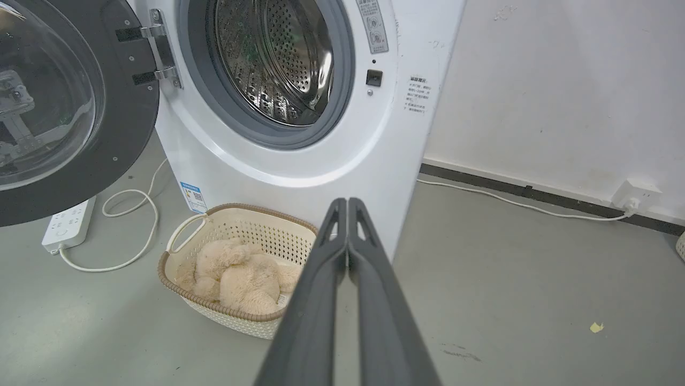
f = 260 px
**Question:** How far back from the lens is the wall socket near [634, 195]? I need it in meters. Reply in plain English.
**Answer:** The depth is 0.782 metres.

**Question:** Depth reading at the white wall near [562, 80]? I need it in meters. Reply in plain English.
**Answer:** Roughly 0.717 metres from the viewpoint.

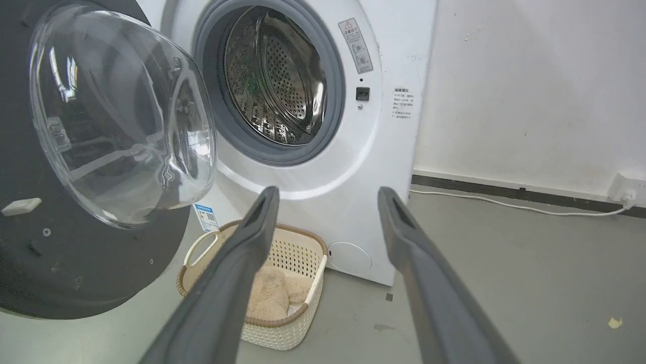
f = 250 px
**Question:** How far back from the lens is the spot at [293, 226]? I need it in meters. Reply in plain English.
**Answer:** The depth is 0.626 metres.

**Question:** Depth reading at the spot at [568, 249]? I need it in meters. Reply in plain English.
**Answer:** Roughly 0.702 metres from the viewpoint.

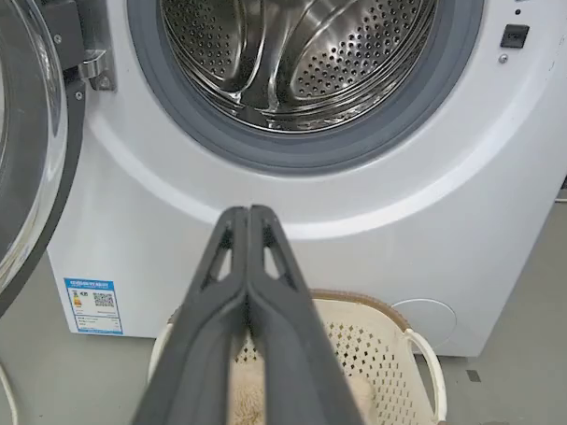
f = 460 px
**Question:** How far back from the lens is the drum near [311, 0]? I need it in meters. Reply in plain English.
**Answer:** The depth is 0.742 metres.

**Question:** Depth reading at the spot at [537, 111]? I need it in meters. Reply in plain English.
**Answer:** Roughly 0.464 metres from the viewpoint.

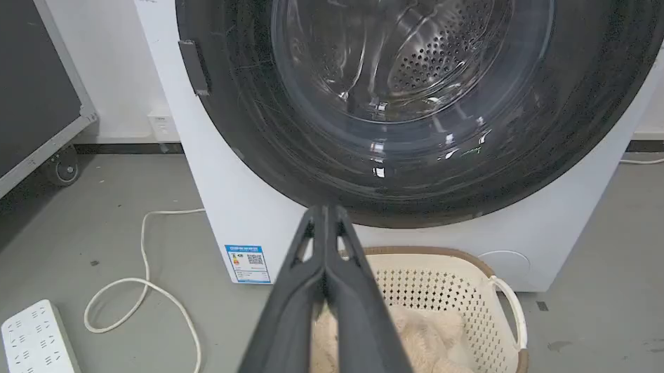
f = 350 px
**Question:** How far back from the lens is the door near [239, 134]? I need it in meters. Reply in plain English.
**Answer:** The depth is 0.439 metres.

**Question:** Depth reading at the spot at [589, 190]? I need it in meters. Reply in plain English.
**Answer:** Roughly 0.480 metres from the viewpoint.

